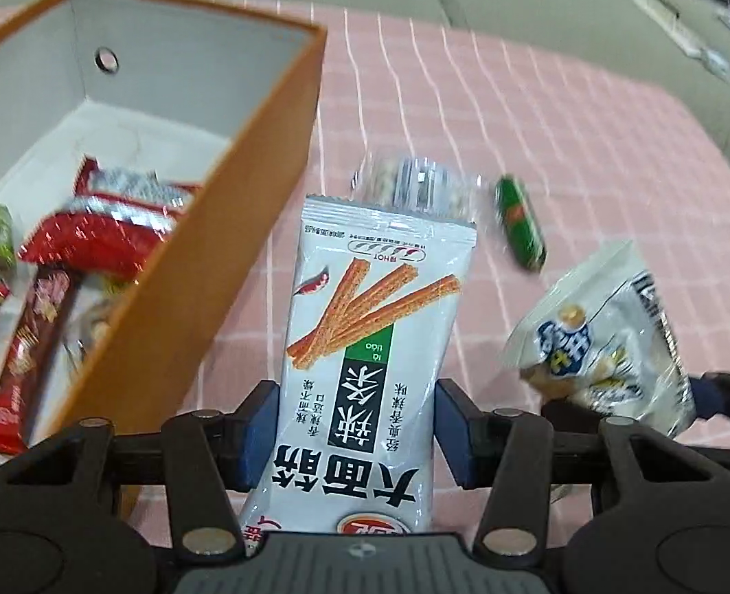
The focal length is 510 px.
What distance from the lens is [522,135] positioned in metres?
0.454

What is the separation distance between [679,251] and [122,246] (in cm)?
45.0

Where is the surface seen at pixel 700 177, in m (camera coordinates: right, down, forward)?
(0.400, -0.136, 0.502)

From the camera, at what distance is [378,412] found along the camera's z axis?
148 millimetres

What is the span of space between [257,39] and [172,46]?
0.070 metres

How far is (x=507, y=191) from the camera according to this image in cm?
37.7

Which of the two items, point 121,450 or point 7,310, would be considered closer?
point 121,450

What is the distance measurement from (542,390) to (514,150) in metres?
0.298

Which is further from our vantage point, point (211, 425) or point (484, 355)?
point (484, 355)

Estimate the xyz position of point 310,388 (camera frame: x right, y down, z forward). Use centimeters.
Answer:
(-1.6, 2.7, 14.9)

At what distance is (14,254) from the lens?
0.255 metres

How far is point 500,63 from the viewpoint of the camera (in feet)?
1.742

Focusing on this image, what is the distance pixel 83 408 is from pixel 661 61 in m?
0.926

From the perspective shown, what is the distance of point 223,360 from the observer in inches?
10.80

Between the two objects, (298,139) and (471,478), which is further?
(298,139)

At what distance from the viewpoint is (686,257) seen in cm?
40.9

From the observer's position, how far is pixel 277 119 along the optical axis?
249 mm

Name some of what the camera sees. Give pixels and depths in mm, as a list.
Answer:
- orange box (194, 251): 202 mm
